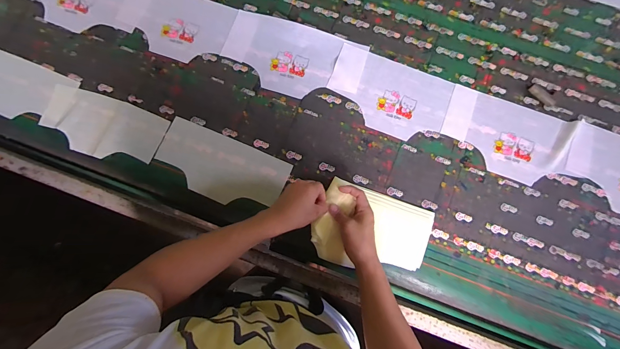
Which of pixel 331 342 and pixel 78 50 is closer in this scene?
pixel 331 342

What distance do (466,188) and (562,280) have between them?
0.251 metres

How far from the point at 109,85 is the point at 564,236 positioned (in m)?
1.043

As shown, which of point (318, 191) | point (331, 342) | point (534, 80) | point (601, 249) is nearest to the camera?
point (331, 342)

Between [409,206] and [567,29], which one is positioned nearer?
[409,206]

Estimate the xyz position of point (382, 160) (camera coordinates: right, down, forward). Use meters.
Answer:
(0.156, -0.029, 0.640)

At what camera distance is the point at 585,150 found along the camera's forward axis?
25.23 inches

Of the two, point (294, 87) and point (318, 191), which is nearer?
point (318, 191)

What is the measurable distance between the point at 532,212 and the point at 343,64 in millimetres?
512

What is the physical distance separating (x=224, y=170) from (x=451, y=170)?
1.590ft

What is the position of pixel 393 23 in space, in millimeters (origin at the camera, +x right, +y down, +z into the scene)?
(199, -359, 703)

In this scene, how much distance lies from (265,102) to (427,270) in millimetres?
495

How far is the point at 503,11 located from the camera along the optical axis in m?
0.706

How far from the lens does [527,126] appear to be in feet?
2.139

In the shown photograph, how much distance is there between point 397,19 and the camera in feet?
2.313

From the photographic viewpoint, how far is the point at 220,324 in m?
0.348

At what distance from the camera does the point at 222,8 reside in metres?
0.709

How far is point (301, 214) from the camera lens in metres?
0.504

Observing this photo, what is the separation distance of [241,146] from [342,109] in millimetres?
239

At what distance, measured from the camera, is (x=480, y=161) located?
2.097 feet

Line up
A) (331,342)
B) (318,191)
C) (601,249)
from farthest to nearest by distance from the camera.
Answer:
(601,249), (318,191), (331,342)

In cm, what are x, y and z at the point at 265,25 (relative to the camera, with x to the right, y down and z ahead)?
(-10.3, -35.0, 69.5)

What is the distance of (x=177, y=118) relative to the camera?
66.5cm
